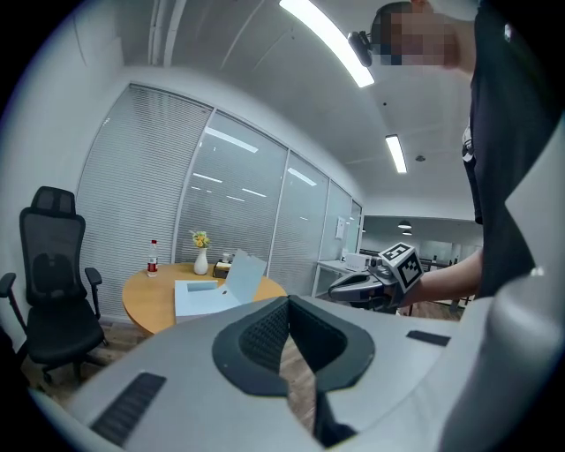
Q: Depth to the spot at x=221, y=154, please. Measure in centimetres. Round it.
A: ~123 cm
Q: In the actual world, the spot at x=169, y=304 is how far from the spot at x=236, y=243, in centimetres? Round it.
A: ~99 cm
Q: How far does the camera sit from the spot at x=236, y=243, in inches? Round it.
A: ~55 in
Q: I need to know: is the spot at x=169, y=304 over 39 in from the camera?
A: No
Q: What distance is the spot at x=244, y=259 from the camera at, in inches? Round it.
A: ~27 in
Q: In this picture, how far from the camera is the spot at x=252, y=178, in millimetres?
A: ~1481 mm
